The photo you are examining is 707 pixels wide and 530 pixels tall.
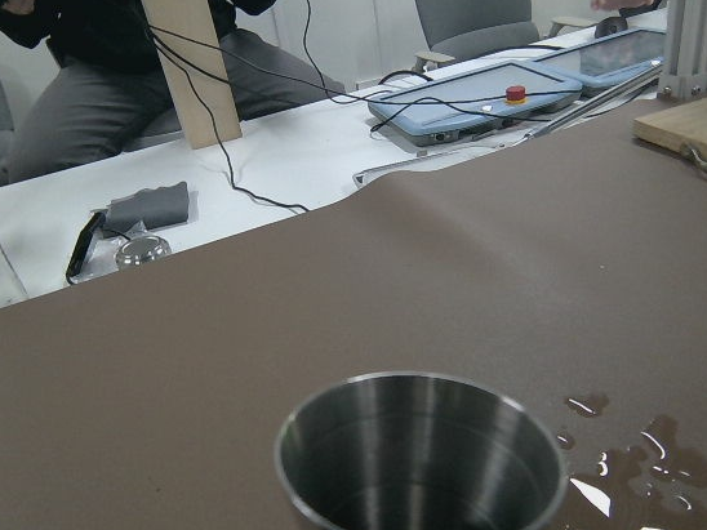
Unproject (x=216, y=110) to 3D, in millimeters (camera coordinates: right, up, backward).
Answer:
(-237, 267, -1042)

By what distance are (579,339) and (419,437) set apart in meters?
0.168

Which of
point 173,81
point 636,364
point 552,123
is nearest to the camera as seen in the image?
point 636,364

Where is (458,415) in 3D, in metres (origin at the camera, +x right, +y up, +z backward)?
(0.035, -0.050, -0.198)

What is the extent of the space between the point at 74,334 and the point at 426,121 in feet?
2.094

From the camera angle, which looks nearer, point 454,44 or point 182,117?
point 182,117

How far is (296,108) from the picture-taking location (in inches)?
46.32

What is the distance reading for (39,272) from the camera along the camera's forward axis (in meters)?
0.727

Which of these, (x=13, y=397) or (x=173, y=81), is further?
(x=173, y=81)

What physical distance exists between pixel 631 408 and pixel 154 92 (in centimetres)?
125.9

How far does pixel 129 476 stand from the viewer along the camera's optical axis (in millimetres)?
295

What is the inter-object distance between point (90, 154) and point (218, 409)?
1003 millimetres

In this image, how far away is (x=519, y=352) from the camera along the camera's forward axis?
33.0cm

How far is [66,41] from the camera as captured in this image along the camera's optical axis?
127.7 centimetres

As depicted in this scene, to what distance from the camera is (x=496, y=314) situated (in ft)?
1.188

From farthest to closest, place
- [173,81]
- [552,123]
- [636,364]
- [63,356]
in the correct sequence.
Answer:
[173,81] → [552,123] → [63,356] → [636,364]

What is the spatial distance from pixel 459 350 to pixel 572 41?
1.154 meters

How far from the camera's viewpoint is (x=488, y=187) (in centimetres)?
51.2

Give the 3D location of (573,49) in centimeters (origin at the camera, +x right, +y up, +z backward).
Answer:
(41.2, 40.3, -113.2)

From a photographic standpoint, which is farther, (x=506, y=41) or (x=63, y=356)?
(x=506, y=41)

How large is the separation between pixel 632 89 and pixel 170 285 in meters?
0.742

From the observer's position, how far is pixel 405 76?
119.1 cm

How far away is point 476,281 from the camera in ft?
1.293
